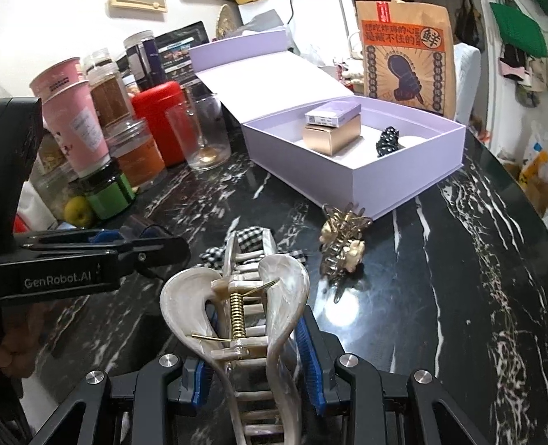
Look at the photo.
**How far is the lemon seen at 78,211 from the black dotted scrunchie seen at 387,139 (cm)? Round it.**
46 cm

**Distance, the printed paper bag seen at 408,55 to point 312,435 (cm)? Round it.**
Best guess: 46 cm.

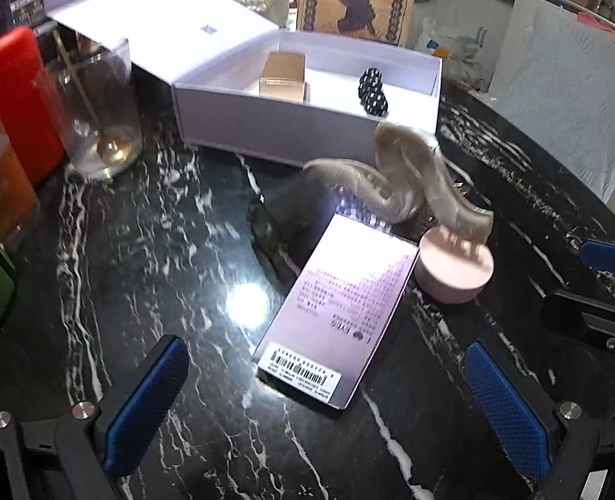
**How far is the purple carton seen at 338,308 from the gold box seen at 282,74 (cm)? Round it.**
25 cm

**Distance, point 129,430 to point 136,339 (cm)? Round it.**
Best guess: 11 cm.

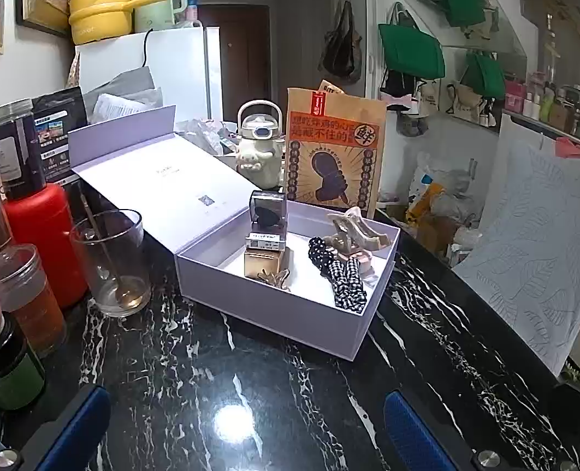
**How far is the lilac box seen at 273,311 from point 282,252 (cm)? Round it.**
11 cm

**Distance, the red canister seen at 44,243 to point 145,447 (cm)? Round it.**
Best guess: 26 cm.

